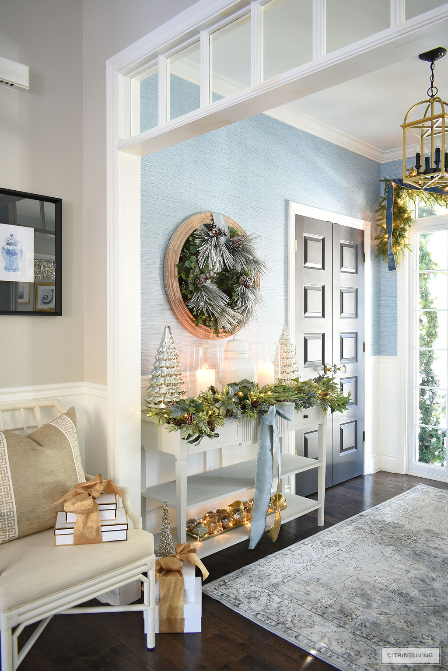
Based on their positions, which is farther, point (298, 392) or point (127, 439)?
point (298, 392)

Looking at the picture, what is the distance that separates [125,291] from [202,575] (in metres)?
1.54

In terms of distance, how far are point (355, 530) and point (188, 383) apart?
144 cm

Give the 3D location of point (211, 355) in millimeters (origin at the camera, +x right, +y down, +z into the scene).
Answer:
(-76, 117, 2930)

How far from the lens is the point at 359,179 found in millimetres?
4469

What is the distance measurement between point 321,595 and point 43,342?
1787mm

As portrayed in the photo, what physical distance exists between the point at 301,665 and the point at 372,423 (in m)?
3.03

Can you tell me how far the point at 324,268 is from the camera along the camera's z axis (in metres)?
4.09

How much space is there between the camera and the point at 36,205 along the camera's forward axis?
2.32 m

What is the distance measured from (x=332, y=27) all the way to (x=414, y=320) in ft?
11.4

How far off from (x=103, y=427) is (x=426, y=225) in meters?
3.41

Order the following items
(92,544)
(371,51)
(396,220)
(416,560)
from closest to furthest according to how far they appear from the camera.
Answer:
(371,51) → (92,544) → (416,560) → (396,220)

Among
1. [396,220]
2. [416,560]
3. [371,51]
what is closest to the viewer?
[371,51]

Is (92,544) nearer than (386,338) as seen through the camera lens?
Yes

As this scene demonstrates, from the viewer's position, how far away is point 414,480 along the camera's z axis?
4371mm

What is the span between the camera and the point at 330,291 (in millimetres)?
4152

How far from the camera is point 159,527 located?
2.83 metres

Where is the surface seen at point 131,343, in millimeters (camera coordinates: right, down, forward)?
(-436, 36, 2367)

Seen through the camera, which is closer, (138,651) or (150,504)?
(138,651)

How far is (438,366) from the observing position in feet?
14.4

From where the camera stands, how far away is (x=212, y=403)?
2.54 meters

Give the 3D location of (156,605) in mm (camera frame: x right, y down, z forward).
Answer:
(-277, 1115, 2062)

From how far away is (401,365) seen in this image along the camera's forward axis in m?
4.59
